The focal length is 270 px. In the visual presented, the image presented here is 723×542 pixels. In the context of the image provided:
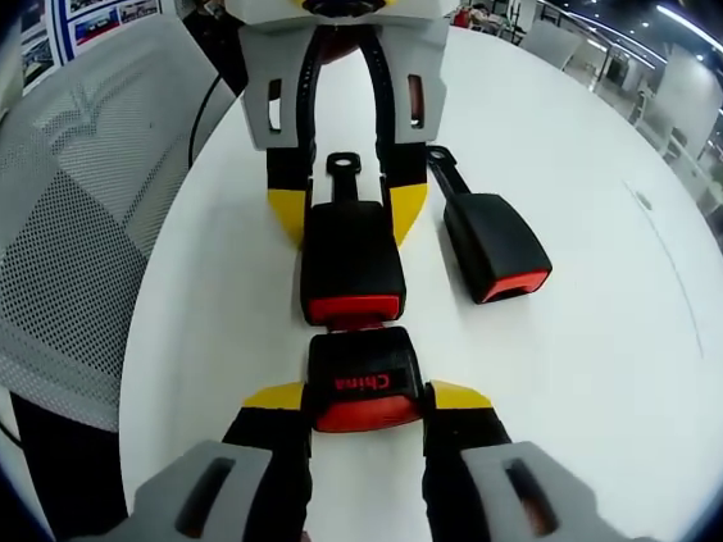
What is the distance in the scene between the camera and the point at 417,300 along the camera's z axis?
15.2 cm

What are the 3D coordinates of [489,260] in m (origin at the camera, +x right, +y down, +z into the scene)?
(0.068, -0.005, 0.134)

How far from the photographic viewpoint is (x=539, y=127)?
11.44 inches

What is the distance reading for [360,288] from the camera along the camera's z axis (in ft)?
0.391

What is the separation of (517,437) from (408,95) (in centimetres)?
17.7

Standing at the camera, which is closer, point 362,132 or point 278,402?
point 278,402

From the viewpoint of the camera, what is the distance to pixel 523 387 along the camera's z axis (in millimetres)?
123

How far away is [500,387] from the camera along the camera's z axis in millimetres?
124

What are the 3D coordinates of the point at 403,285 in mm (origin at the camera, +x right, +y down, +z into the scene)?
(19, 6, 124)

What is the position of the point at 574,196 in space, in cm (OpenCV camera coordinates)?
(23.4, -8.1, 22.2)

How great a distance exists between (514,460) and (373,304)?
0.086m

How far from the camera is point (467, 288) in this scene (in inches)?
6.17

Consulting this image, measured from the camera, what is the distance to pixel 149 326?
0.430ft

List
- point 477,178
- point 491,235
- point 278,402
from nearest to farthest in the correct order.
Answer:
1. point 278,402
2. point 491,235
3. point 477,178

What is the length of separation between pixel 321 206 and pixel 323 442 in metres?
0.125

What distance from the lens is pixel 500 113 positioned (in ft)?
0.974

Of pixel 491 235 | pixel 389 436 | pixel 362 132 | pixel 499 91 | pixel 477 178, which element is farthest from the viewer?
pixel 499 91

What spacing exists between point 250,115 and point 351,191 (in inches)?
3.61

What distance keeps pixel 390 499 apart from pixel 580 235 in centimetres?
25.6

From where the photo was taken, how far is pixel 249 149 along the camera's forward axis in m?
0.233

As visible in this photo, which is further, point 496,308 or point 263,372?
point 496,308

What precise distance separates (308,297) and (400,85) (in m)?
0.102

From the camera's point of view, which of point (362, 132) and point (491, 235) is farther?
point (362, 132)
